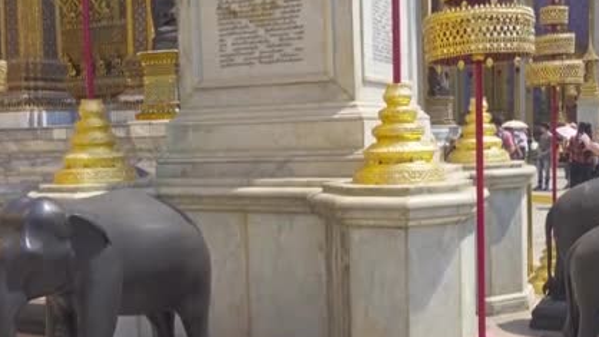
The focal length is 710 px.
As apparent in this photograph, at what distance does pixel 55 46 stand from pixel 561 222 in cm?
1392

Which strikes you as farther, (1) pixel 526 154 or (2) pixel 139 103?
(1) pixel 526 154

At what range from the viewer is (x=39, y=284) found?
9.02 feet

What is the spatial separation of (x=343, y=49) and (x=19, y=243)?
86.2 inches

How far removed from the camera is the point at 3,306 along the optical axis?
2.64 m

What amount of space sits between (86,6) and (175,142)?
101cm

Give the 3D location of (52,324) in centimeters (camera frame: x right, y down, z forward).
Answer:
(-108, 69, 315)

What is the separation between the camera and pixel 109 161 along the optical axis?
179 inches

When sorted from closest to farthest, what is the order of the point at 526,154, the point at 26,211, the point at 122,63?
the point at 26,211 < the point at 122,63 < the point at 526,154

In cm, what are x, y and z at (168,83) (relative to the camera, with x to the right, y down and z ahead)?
(-203, -131, 1115)

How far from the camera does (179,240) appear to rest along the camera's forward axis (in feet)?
10.8

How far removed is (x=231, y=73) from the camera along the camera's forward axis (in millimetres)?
4547

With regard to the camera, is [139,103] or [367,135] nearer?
[367,135]

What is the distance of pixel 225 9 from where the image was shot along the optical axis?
4527mm

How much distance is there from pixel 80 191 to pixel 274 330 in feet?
4.73

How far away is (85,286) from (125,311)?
13.9 inches

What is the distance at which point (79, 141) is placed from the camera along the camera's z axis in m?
4.57

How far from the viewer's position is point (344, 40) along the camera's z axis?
4.15 meters

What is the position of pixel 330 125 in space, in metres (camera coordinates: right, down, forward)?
(0.18, -0.25, 4.16)

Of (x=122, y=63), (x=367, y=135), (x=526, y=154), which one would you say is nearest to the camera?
(x=367, y=135)

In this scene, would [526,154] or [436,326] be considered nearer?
[436,326]

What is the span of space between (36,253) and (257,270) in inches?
68.9

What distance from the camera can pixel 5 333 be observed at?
2646 mm
